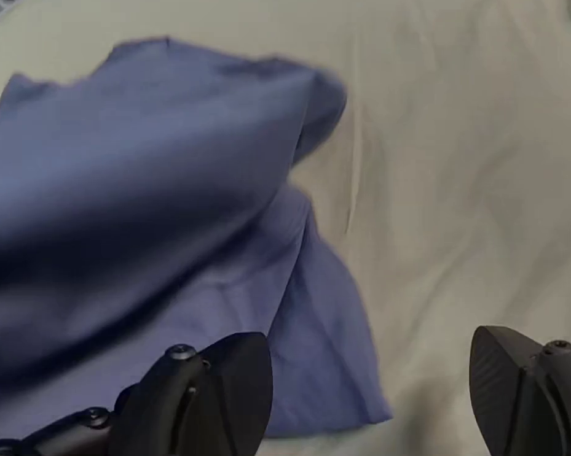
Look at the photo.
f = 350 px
Operator: Where along the depth axis is the spot at pixel (557, 77), counting from the camera? Give it in cm. No need to be exact. Spell it out.
Robot: Nineteen centimetres.
Operator: the spot at pixel (467, 200) or the spot at pixel (443, 30) nearer to camera
Robot: The spot at pixel (467, 200).
Operator: Ranking the spot at pixel (356, 54) and the spot at pixel (343, 3) by distance from the camera, which comes out farther?
Robot: The spot at pixel (343, 3).
Operator: how far away is the spot at pixel (467, 200) from the spot at pixel (263, 282)
Give it in cm. No need to be exact. Spell it out.
Robot: Eleven centimetres.
Operator: What's the as-the-crow-flies distance from the spot at pixel (443, 30) to the spot at pixel (557, 77)? Give it in cm. No need to be exact. Spell it out.
Robot: Eleven centimetres.
